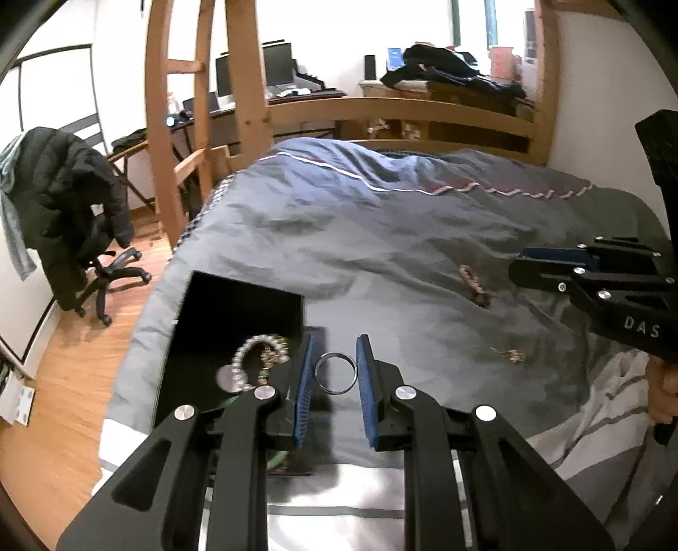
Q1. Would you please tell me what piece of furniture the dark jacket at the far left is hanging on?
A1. A wheeled office chair

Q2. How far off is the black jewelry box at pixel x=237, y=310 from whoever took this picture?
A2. About 25.9 centimetres

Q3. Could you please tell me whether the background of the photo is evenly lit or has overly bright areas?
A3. It has overly bright, washed-out areas, especially near the window and the white walls.

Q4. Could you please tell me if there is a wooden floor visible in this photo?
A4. Yes, a wooden floor is visible on the left side.

